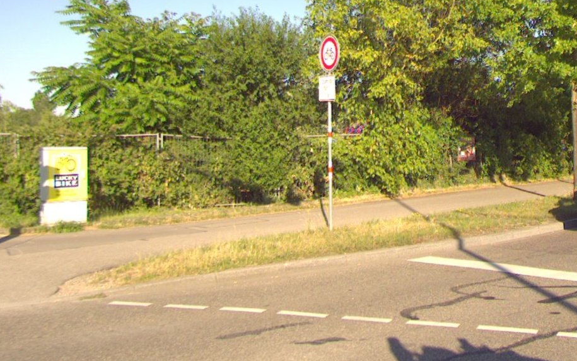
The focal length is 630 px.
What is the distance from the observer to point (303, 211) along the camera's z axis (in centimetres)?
1498

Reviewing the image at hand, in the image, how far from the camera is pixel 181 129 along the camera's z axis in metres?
16.4

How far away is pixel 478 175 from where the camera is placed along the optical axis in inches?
876

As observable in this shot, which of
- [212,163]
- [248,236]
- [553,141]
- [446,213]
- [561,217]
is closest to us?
[248,236]

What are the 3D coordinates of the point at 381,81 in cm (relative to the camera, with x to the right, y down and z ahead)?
(259, -266, 1715)

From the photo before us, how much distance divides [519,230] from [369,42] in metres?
7.88

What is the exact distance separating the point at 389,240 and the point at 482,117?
1434 cm

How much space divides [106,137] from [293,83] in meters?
5.31

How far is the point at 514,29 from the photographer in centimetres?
1588

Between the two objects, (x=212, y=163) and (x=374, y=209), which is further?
(x=212, y=163)

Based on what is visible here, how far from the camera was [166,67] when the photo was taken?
17372 mm

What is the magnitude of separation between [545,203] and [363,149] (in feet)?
18.8

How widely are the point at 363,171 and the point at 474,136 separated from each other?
602 centimetres

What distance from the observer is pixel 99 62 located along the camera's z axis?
17430 millimetres

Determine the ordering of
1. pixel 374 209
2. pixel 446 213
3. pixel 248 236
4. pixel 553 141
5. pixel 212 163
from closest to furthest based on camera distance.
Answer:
pixel 248 236 < pixel 446 213 < pixel 374 209 < pixel 212 163 < pixel 553 141

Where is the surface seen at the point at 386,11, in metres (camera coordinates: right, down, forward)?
(2.44, -4.08, 15.33)

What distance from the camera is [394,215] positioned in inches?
512

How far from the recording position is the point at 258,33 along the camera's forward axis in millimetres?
17004

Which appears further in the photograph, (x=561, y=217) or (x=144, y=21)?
(x=144, y=21)

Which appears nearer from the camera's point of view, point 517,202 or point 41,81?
point 517,202

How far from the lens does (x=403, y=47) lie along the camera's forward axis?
19809 millimetres

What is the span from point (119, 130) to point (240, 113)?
122 inches

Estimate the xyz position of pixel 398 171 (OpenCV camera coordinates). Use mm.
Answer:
(3183, -220, 17874)
